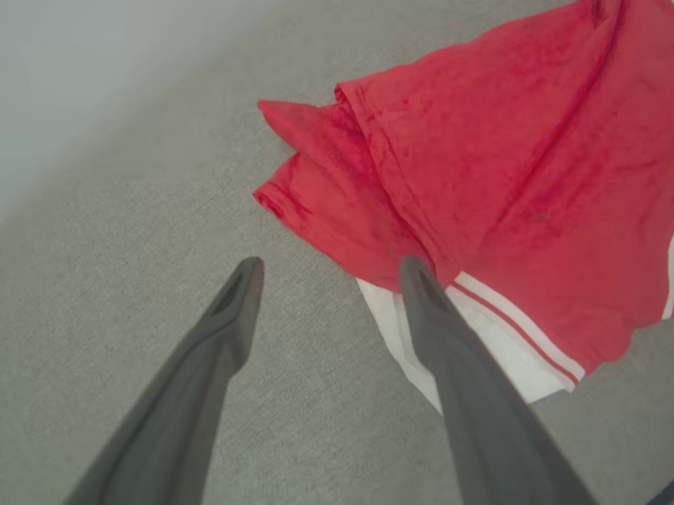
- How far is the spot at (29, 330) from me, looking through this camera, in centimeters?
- 30.9 cm
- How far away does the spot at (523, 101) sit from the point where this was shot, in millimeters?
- 245 mm
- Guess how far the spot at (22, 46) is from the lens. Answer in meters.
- 0.388 m
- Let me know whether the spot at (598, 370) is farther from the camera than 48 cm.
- no
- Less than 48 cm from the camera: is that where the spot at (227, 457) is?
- yes
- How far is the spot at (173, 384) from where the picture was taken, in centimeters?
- 6.7 cm
